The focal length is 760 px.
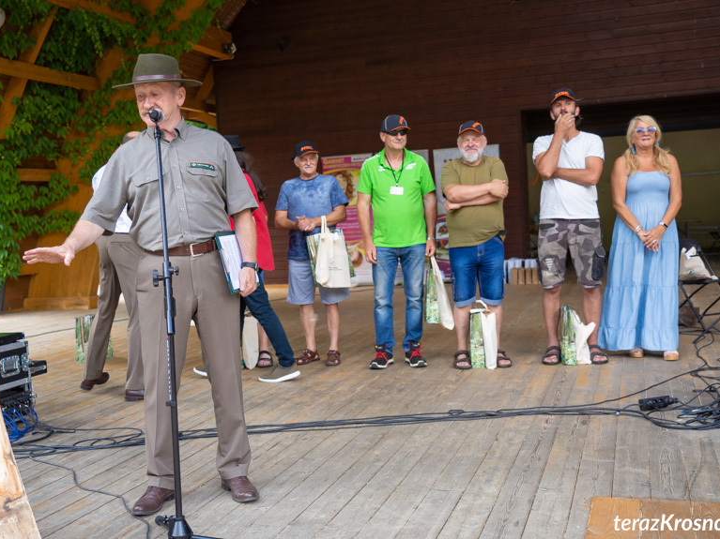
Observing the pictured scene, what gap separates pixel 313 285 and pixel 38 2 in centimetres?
543

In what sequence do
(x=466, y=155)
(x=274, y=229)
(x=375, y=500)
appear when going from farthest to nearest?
(x=274, y=229) > (x=466, y=155) > (x=375, y=500)

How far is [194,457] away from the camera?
3317mm

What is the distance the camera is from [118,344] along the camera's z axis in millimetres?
6852

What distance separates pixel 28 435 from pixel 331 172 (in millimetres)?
8094

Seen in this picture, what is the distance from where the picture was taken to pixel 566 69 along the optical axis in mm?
10325

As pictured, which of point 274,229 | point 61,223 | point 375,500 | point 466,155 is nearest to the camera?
point 375,500

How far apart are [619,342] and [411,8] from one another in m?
7.29

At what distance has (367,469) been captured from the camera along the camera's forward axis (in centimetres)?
304

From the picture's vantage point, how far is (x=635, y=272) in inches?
195

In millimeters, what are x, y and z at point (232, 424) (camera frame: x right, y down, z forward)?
(-480, 582, 2834)

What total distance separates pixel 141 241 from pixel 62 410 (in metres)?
2.09

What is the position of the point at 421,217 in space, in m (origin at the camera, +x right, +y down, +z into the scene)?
(0.40, -0.34, 4.97)

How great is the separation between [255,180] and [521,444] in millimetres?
2502

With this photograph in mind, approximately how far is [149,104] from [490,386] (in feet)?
8.57

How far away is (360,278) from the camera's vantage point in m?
11.4

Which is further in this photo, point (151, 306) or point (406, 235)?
point (406, 235)

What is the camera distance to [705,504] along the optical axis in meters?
2.50

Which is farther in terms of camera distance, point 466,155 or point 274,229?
point 274,229

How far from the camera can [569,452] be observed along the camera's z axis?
313 centimetres

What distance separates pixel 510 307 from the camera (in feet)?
26.0

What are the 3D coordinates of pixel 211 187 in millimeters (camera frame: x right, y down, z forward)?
(-548, -305, 2786)

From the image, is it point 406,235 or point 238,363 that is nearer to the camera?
point 238,363
